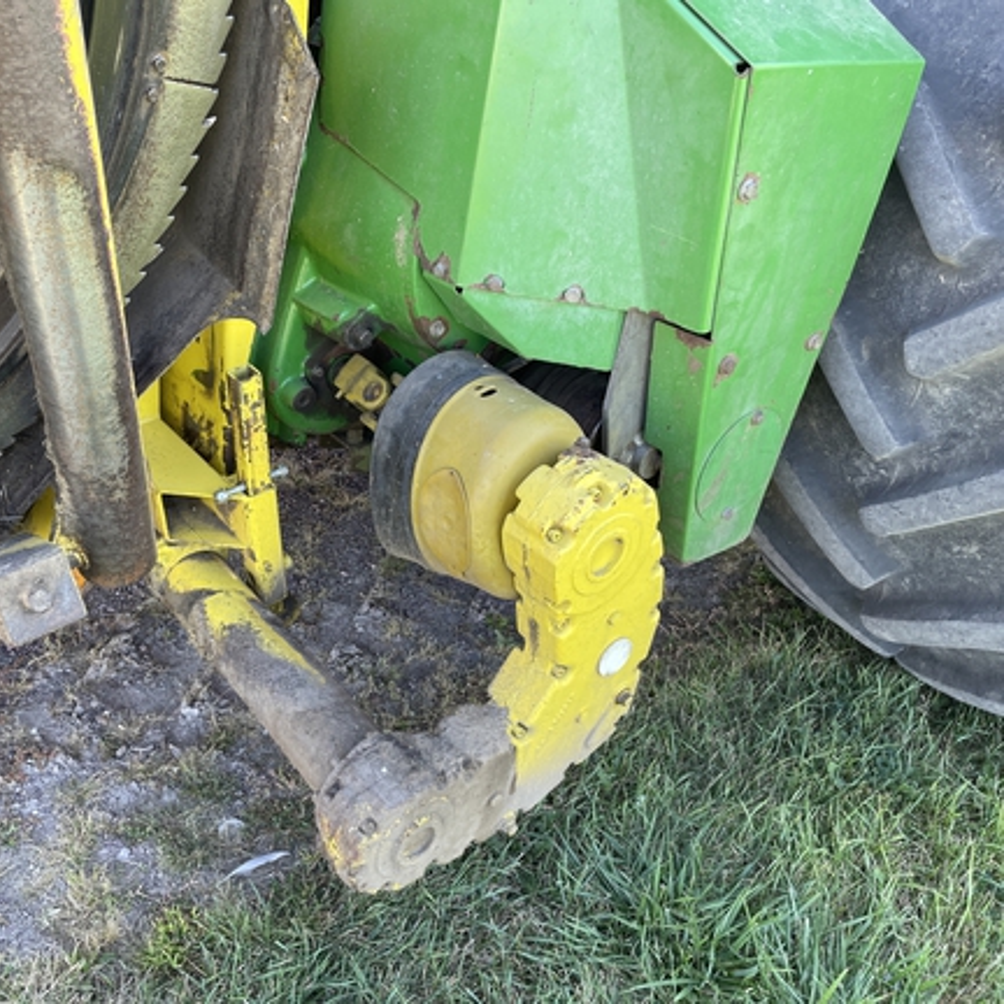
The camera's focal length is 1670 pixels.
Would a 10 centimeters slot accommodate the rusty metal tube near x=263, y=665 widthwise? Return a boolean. true
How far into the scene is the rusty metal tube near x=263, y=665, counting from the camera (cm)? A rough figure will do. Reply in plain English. The rusty metal tube near x=263, y=665 appears at a camera distance of 162 centimeters.
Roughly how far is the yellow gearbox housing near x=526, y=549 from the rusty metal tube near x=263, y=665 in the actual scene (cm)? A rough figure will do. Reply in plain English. The distance of the yellow gearbox housing near x=526, y=549 from the rusty metal tube near x=263, y=665 is about 29 centimeters.
